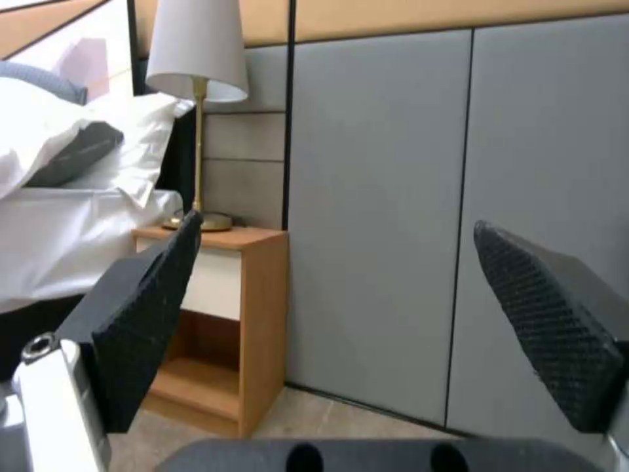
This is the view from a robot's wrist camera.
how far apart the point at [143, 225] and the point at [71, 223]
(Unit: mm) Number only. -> 192
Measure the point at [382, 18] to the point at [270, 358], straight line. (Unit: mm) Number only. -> 837
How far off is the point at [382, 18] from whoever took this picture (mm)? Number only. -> 929
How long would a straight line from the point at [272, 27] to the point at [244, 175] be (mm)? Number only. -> 377
